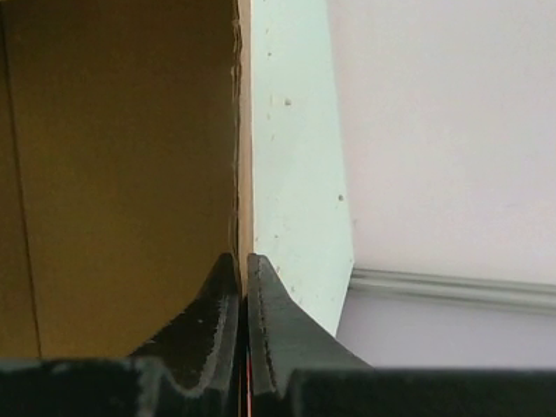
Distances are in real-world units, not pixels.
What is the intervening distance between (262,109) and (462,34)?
28.7 centimetres

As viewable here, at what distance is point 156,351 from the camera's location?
83 mm

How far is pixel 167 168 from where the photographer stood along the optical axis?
0.564 ft

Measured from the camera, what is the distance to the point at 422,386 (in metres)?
0.04

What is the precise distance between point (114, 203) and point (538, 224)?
67.8 cm

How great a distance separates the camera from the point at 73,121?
0.568 ft

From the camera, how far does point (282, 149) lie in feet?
1.60

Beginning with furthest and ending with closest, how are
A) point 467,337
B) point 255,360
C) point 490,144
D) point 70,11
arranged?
1. point 467,337
2. point 490,144
3. point 70,11
4. point 255,360

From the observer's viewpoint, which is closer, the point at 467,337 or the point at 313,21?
the point at 313,21

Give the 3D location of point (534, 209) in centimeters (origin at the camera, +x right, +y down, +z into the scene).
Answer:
(32.5, 0.1, 71.9)

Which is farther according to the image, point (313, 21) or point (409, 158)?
point (409, 158)

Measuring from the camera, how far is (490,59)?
60.8 cm

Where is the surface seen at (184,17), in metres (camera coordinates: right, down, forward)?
(-0.027, -0.054, 0.155)

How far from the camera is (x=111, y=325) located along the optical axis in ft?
0.62

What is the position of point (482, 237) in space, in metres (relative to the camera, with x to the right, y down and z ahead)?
(0.279, 0.039, 0.771)

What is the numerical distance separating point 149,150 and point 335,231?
1.801 feet

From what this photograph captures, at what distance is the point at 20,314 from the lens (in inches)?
7.27

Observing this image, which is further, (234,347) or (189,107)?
(189,107)

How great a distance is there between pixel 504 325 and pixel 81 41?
2.500ft

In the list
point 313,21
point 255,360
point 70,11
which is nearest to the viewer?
point 255,360

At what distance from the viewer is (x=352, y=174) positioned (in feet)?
2.48

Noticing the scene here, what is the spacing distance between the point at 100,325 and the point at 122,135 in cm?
6.8

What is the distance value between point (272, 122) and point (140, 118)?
11.67 inches
